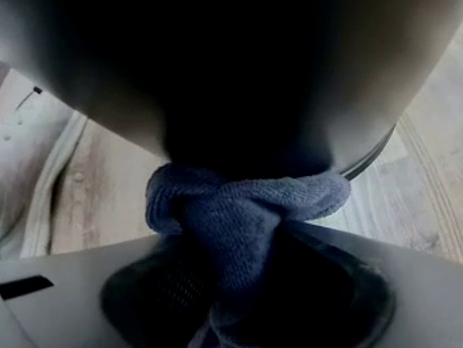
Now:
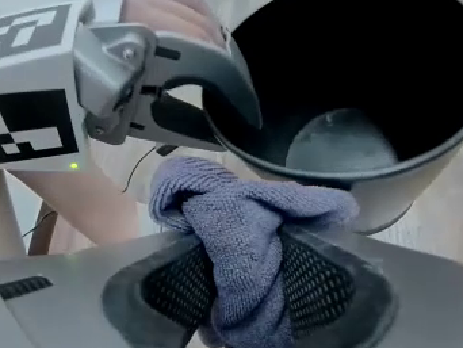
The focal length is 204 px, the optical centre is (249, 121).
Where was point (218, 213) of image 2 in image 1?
moved
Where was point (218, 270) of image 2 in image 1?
on the gripper
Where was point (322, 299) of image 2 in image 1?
on the gripper
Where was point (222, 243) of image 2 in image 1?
moved
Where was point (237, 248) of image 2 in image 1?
moved
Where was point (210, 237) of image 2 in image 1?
on the gripper
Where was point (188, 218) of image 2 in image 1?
on the gripper
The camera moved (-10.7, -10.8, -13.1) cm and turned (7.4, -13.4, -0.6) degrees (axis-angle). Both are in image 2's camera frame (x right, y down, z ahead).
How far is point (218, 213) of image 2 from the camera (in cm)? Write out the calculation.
In image 1: it moved, so can't triangulate
Estimated depth ≈ 7.8 cm
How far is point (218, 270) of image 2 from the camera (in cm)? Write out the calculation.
In image 1: it moves with the camera, so can't triangulate
Estimated depth ≈ 7.8 cm
